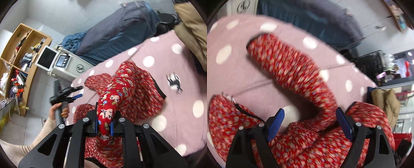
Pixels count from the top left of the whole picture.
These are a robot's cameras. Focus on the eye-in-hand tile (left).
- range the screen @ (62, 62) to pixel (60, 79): 339 millimeters
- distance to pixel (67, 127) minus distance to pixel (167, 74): -219 millimeters
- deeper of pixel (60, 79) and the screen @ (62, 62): pixel (60, 79)
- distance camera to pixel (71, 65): 1160 millimeters
